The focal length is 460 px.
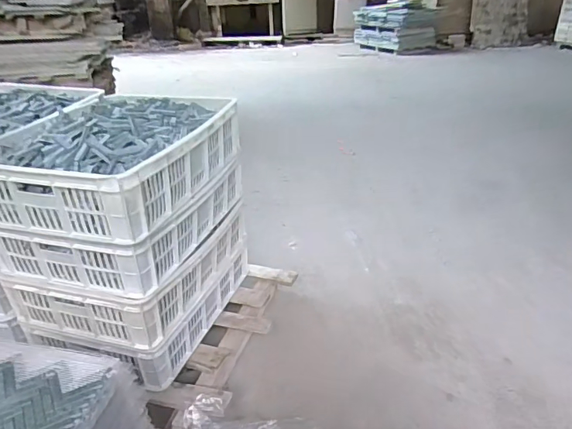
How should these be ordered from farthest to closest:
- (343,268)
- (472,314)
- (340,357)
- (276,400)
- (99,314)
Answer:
(343,268), (472,314), (340,357), (276,400), (99,314)

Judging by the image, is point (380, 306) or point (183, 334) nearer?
point (183, 334)

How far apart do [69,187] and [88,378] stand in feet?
1.174

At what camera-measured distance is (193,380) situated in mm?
1229

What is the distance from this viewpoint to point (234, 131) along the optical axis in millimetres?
1331

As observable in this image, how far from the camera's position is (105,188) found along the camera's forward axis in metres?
0.851

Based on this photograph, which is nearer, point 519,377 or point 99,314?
point 99,314

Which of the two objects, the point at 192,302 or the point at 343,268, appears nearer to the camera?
the point at 192,302

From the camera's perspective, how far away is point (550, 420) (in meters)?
1.128

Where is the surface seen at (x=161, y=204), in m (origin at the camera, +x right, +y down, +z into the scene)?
(-0.268, -0.016, 1.002)

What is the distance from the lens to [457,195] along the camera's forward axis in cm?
243.3

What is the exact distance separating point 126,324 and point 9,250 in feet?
1.022

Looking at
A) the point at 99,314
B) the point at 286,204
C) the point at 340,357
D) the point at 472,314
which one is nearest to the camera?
the point at 99,314

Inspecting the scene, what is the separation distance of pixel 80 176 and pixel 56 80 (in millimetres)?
1855

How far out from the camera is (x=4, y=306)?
46.01 inches

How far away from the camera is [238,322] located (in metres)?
1.396

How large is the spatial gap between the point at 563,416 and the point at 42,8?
259.7 cm

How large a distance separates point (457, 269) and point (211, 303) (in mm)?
981

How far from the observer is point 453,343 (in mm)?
1409

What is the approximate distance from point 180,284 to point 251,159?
1.855m

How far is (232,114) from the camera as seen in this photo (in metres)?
1.296

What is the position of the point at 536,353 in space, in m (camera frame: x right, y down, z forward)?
(0.763, 0.427, 1.359)

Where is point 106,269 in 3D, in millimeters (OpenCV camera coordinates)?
(-394, 124, 1001)
